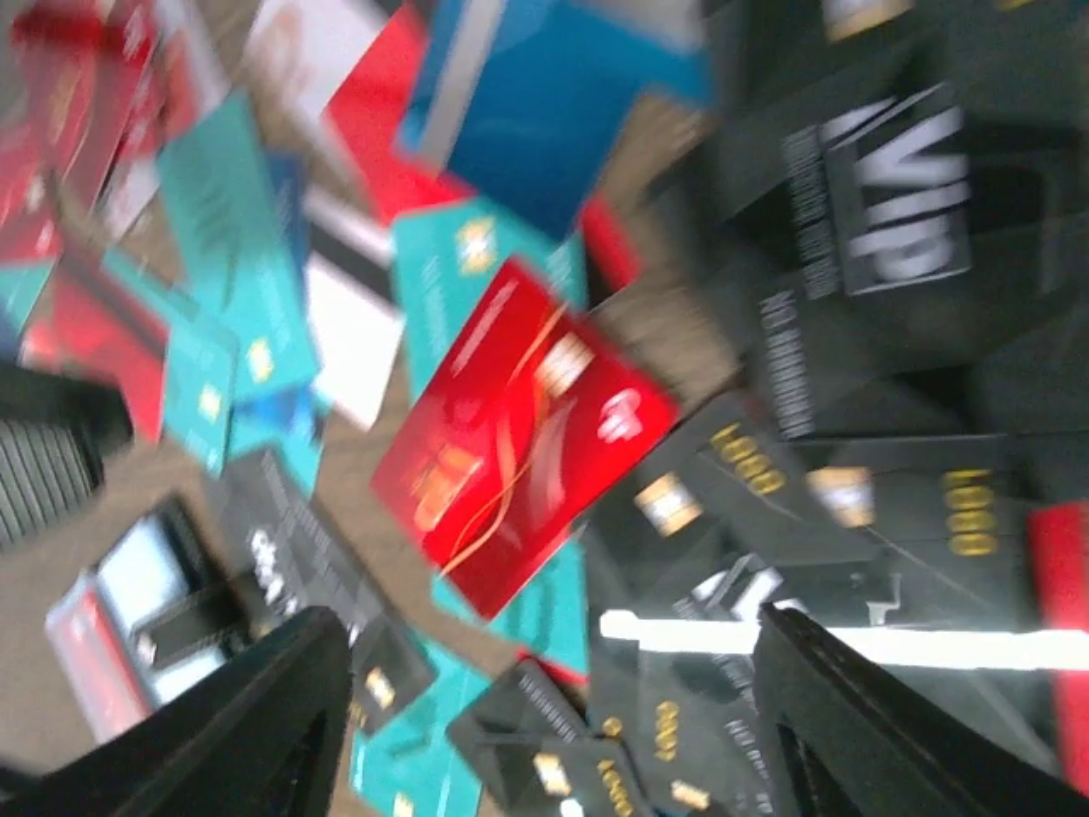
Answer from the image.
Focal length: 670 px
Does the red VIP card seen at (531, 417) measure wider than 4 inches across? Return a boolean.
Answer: false
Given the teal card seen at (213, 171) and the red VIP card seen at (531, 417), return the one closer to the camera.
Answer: red VIP card
